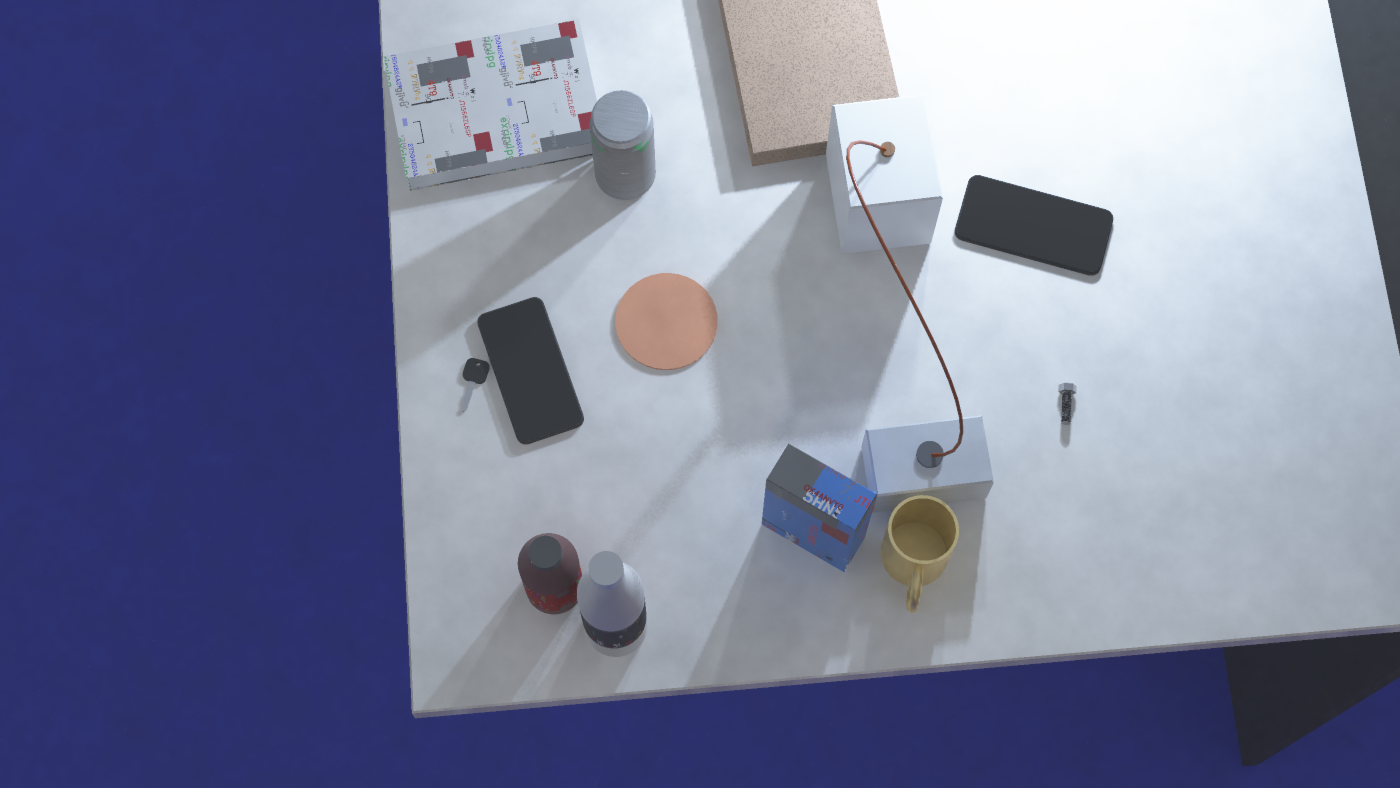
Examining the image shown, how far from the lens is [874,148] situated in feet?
6.821

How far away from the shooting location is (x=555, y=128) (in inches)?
85.82

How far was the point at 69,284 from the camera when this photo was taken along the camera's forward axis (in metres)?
3.068

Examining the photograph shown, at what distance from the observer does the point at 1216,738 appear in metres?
2.864

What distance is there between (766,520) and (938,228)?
1.182ft

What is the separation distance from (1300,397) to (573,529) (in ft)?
2.384

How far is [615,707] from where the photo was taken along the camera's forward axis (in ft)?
9.439

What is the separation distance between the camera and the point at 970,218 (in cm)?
217.4

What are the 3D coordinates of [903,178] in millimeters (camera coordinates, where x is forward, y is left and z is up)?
(2069, -196, 207)

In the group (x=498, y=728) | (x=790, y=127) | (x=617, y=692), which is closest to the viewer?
(x=617, y=692)

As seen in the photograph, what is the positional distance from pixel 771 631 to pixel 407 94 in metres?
0.661

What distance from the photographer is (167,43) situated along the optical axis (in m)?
3.189

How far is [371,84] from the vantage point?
3168 mm

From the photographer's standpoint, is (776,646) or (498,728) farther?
(498,728)

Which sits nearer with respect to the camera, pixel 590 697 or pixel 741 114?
pixel 590 697

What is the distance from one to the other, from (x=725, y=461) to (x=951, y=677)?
904mm

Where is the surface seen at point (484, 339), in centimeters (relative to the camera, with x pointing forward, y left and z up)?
(213.3, 21.4, 5.4)
